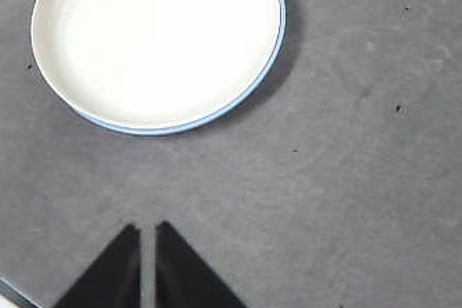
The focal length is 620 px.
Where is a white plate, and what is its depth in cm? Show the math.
Position in the image: (160, 20)
Edge pixels: (31, 26), (284, 26)
Apparent span = 284 - 31 = 253 px
Physical span ≈ 21.0 cm
Distance = focal length × physical span / apparent span = 620 × 21.0 / 253 = 51.5 cm
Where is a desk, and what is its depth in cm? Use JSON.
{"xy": [410, 181], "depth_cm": 41.9}
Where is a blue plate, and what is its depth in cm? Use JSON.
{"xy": [273, 47], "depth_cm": 46.7}
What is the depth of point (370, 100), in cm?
45.2
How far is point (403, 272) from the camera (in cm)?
39.4
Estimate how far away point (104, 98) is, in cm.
49.2
